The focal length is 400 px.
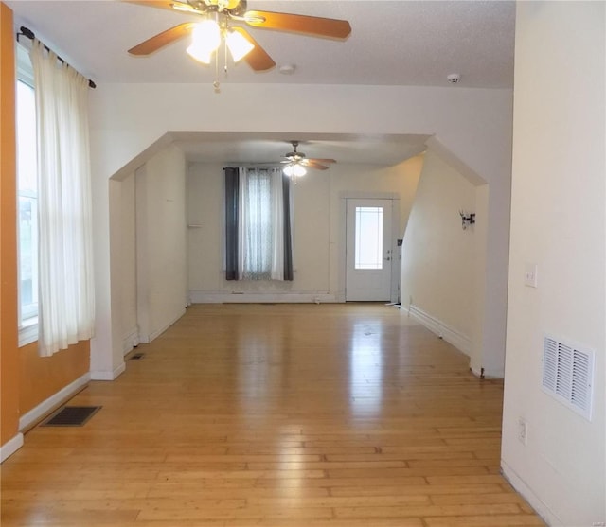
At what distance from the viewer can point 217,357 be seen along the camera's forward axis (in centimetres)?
452

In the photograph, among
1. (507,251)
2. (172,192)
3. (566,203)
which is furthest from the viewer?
(172,192)

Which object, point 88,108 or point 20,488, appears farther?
point 88,108

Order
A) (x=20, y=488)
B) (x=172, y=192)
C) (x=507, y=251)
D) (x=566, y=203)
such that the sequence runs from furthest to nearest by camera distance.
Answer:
(x=172, y=192), (x=507, y=251), (x=20, y=488), (x=566, y=203)

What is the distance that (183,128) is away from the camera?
361cm

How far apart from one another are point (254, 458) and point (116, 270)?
7.63ft

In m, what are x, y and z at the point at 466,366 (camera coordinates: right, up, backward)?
(1.72, -1.09, -4.24)

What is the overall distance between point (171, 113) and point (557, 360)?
3432 millimetres

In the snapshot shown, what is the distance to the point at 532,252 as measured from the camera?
2.04 metres

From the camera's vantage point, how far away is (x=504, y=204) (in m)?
3.80

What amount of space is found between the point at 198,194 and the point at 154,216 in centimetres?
278

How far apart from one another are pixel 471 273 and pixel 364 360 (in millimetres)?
1573

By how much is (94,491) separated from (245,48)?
2472 millimetres

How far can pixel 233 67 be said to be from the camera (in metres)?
3.26

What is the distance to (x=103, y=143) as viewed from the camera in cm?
360

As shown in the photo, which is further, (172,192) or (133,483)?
(172,192)

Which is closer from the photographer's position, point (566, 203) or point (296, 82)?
point (566, 203)

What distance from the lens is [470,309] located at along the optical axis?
15.1 feet

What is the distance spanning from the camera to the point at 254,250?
789 cm

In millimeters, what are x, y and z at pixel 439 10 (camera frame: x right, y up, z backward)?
(825, 1524, -2426)

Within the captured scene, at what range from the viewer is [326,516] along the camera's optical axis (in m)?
1.94

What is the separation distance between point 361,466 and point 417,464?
340 millimetres

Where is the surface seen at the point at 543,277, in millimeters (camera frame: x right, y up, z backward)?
(1162, -69, -1941)
